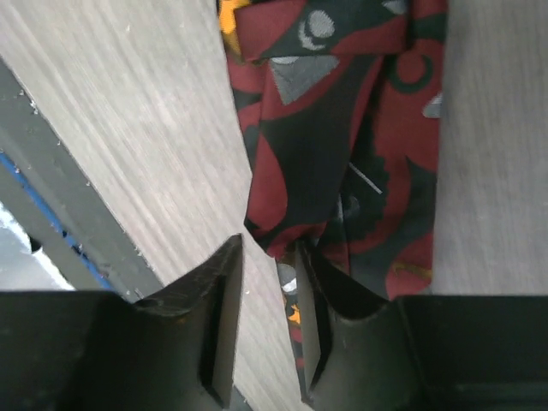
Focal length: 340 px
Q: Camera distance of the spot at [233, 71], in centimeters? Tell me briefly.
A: In this image, the depth of the spot at [233, 71] is roughly 11.1 centimeters.
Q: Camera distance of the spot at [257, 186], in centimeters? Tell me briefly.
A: In this image, the depth of the spot at [257, 186] is roughly 12.6 centimeters.
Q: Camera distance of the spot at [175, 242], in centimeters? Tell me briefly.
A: In this image, the depth of the spot at [175, 242] is roughly 18.9 centimeters.
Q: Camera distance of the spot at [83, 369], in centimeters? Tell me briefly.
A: In this image, the depth of the spot at [83, 369] is roughly 3.1 centimeters.
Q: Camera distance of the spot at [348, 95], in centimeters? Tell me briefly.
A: In this image, the depth of the spot at [348, 95] is roughly 9.9 centimeters.
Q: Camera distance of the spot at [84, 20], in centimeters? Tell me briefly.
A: In this image, the depth of the spot at [84, 20] is roughly 13.0 centimeters.
